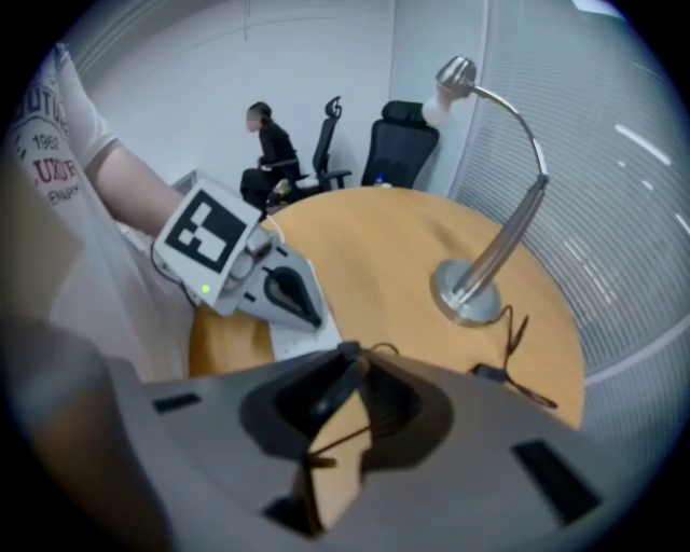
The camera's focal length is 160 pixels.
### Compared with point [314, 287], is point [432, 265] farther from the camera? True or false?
True

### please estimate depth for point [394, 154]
95.9cm

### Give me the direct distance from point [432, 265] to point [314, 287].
27.4cm

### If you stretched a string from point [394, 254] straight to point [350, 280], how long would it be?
12.5cm

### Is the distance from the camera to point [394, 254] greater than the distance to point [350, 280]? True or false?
True

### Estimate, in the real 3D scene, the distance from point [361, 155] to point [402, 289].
194.9cm

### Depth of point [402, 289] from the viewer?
29.9cm

